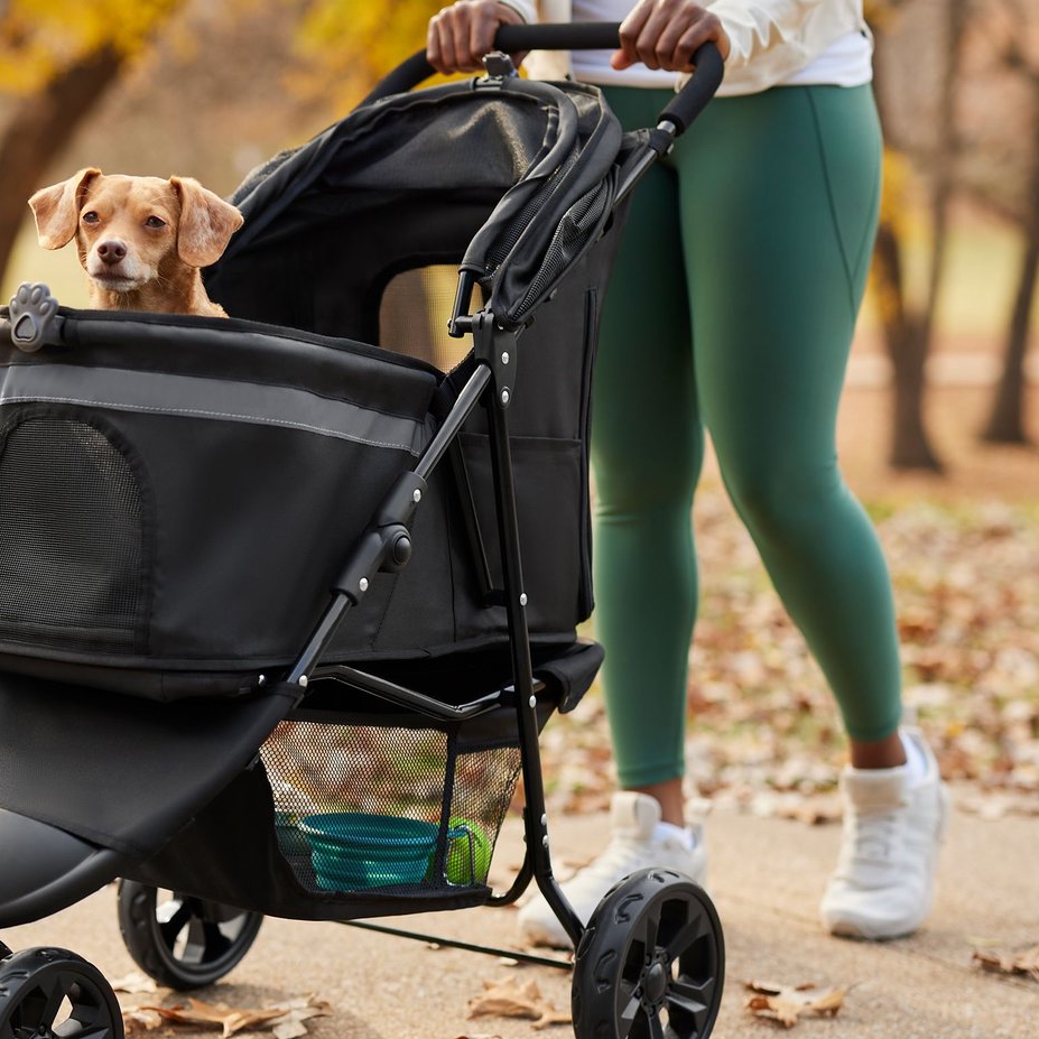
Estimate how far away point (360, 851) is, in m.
2.719
